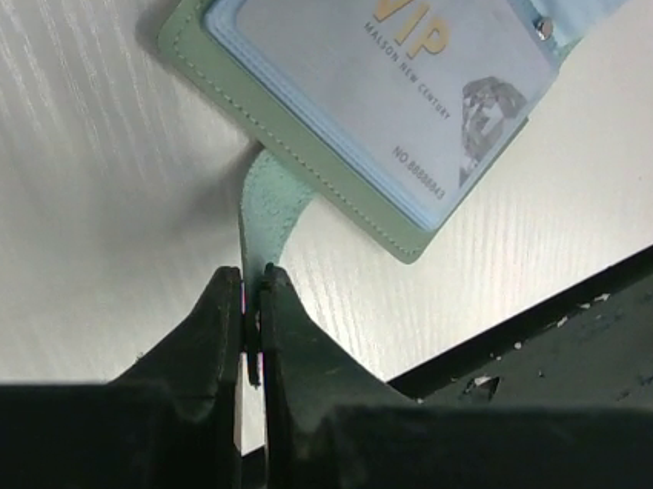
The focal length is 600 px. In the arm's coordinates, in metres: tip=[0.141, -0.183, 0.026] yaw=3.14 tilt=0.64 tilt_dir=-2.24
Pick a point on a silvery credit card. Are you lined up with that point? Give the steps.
Silvery credit card: at (389, 20)
Where the gripper would land if it went straight down: (230, 256)
Error right in the picture ~ 0.039 m
Error up in the picture ~ 0.060 m
Picture right, in the arm's axes = (cos(yaw), sin(yaw)) = (cos(3.14), sin(3.14)) = (-1.000, 0.002)
Picture up, in the arm's axes = (-sin(yaw), cos(yaw)) = (-0.002, -1.000)
Move = error right * picture right + error up * picture up = 0.039 * (-1.000, 0.002) + 0.060 * (-0.002, -1.000) = (-0.039, -0.060) m
Target = tip + move = (0.141, -0.183) + (-0.039, -0.060) = (0.102, -0.243) m
Distance to move = sqrt((-0.039)**2 + (-0.060)**2) = 0.072 m
Lined up (within 0.02 m)? 0.072 >= 0.02, so no
